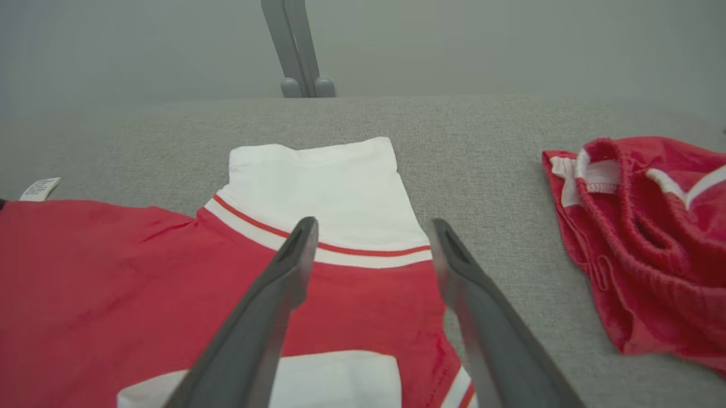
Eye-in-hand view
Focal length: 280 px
Query: Can you see whether the surface at (495, 64) or the surface at (186, 115) is farther from the camera? Format: JSON
Result: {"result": "surface at (495, 64)"}
Query: What is the depth value of the surface at (667, 195)? Use inches. Round it. Format: JSON
Result: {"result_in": 6}
Query: How far does the surface at (370, 213) sit from the surface at (536, 173)? Use inches. Round it. Format: JSON
Result: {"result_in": 5}
Query: what is distance of the surface at (536, 173) to the camera
Use inches. Round it. Format: JSON
Result: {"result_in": 8}
Query: Depth-wise, the surface at (459, 48) or the surface at (370, 213): which comes first? Format: JSON
Result: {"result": "surface at (370, 213)"}
Query: Is the surface at (565, 194) less than 3 inches away from where the picture was taken? Format: JSON
Result: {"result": false}
